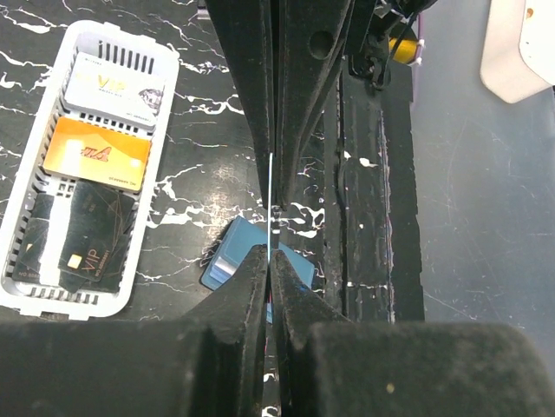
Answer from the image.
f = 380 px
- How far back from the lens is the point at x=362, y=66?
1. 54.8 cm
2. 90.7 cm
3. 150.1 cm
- 1. 54.8 cm
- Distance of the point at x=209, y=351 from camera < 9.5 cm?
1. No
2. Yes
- 2. Yes
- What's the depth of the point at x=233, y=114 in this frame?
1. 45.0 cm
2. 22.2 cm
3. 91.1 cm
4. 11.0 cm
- 1. 45.0 cm
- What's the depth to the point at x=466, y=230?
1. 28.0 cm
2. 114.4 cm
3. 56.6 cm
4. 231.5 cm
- 3. 56.6 cm
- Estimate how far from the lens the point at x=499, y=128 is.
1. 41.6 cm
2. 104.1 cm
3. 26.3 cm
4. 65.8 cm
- 4. 65.8 cm
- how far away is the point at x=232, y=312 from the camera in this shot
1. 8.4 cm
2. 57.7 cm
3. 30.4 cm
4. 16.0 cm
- 1. 8.4 cm
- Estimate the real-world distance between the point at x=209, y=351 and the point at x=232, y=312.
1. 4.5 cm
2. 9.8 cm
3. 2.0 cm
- 1. 4.5 cm
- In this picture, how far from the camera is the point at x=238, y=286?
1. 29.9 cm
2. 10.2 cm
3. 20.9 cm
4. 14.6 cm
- 2. 10.2 cm
